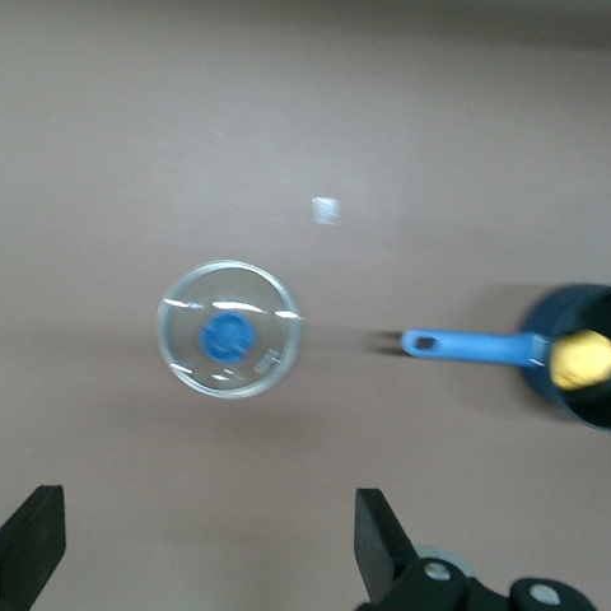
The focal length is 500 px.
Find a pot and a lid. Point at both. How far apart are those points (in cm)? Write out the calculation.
Pot: at (609, 401), depth ≈ 60.8 cm
Lid: at (232, 331), depth ≈ 55.7 cm
Offset across the image ≈ 47.6 cm
Depth offset = 60.8 - 55.7 = 5.1 cm
Distance = √(offset across the image² + depth offset²) = √(47.6² + 5.1²) = 47.9 cm
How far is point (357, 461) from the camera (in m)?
0.64
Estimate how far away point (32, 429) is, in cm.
62.9
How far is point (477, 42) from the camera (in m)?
0.58
